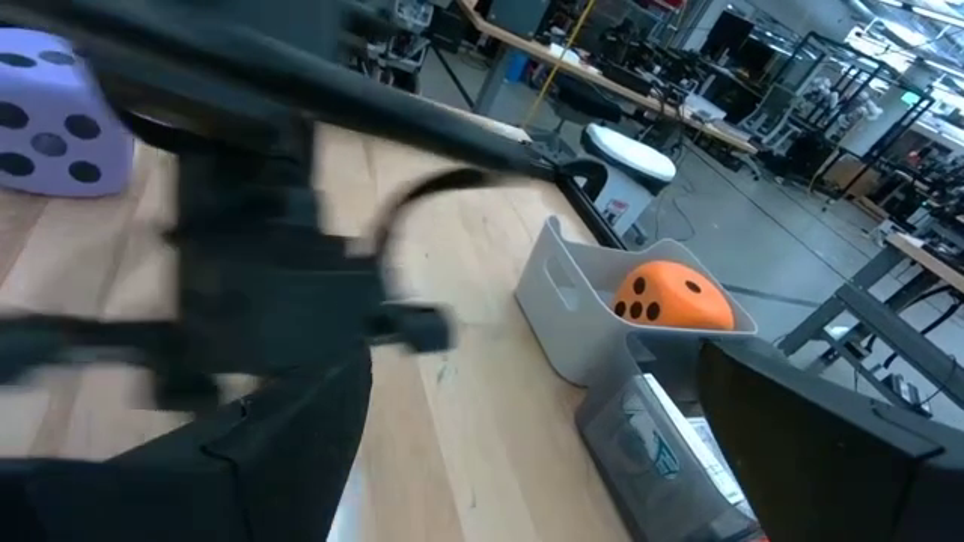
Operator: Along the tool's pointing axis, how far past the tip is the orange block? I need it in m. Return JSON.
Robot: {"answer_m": 0.294}
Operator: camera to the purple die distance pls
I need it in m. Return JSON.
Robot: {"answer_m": 0.300}
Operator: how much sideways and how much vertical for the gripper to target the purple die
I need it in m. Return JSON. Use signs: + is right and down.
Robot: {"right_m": -0.271, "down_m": -0.029}
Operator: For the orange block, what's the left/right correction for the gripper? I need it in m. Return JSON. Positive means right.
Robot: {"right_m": 0.148}
